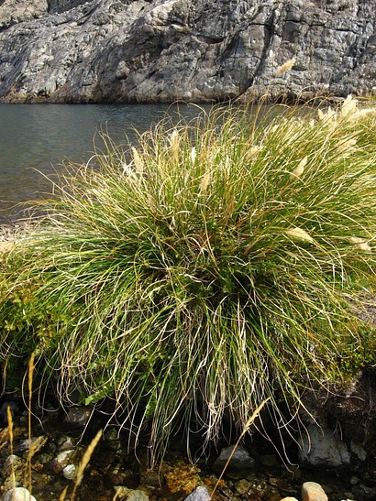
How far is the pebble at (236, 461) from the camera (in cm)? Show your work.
Edges: (213, 464), (255, 463)
True size ≈ 24.8 cm
Size in the image = √((255 - 213)² + (464 - 463)²) = 42 px
Focal length ≈ 470 px
Depth = focal length · true size / size in the image = 470 · 24.8 / 42 = 277.5 cm
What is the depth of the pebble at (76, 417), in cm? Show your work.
Edges: (65, 416), (90, 416)
True size ≈ 16.1 cm
Size in the image = 90 - 65 = 25 px
Depth = focal length · true size / size in the image = 470 · 16.1 / 25 = 302.7 cm
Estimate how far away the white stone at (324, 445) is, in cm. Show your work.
Edges: (298, 453), (350, 454)
True size ≈ 31.2 cm
Size in the image = √((350 - 298)² + (454 - 453)²) = 52 px
Depth = focal length · true size / size in the image = 470 · 31.2 / 52 = 282.0 cm
